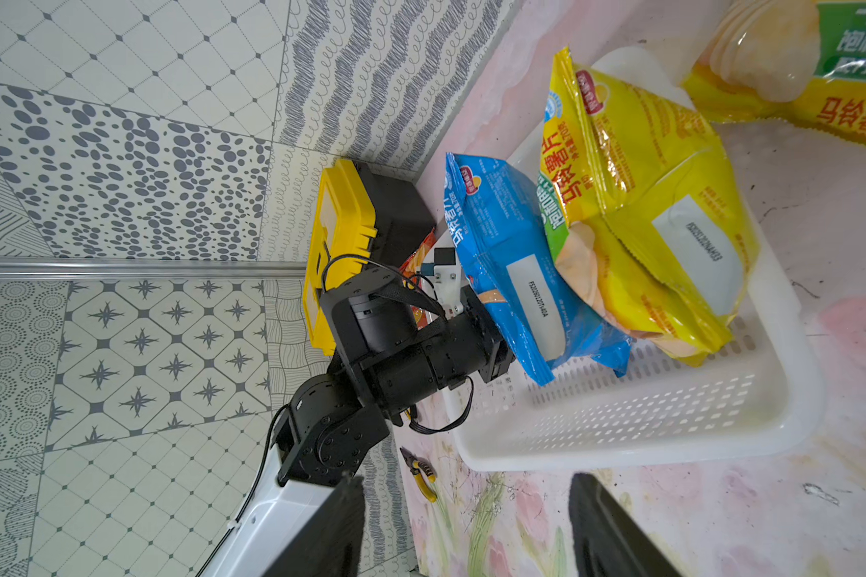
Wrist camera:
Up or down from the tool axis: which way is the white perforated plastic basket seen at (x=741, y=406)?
Down.

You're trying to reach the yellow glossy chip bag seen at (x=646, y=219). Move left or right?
Right.

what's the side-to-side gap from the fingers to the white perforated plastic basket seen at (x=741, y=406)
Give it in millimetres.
177 millimetres right.

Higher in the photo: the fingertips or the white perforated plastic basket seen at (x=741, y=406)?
The white perforated plastic basket seen at (x=741, y=406).

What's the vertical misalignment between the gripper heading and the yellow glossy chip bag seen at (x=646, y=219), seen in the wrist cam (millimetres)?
42 millimetres up.

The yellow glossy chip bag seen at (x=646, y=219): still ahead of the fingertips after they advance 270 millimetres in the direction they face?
No.

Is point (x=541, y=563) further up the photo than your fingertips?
No.

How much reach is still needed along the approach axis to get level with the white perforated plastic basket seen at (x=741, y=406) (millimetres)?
107 millimetres.

